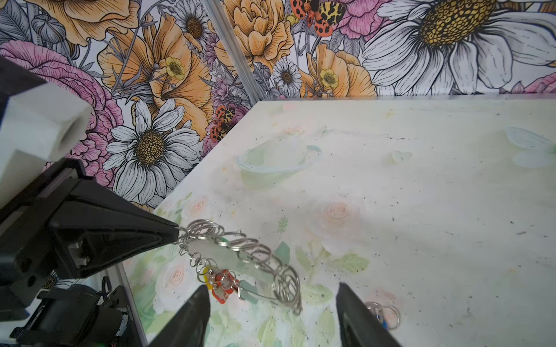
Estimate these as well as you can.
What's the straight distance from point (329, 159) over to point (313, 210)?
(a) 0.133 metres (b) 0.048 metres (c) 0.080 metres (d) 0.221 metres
(a) 0.133 metres
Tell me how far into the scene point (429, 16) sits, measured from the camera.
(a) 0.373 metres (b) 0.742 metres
(a) 0.373 metres
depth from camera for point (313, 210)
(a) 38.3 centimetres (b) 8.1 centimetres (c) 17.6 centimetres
(a) 38.3 centimetres
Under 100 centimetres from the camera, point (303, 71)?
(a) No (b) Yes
(b) Yes
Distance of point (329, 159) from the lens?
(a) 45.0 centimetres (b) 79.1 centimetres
(a) 45.0 centimetres
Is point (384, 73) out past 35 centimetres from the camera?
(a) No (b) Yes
(b) Yes
